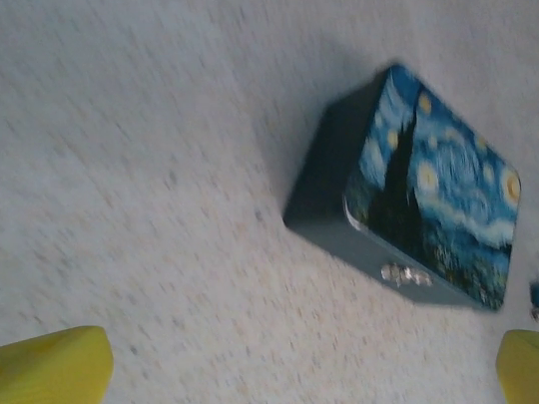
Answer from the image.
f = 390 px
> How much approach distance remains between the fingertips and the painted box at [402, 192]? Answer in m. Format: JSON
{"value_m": 0.165}
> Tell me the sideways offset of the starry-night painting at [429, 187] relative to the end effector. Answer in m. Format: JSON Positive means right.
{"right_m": 0.087}
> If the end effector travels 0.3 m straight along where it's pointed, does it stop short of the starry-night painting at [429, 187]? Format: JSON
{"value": false}
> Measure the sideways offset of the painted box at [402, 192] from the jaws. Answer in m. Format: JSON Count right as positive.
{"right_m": 0.065}
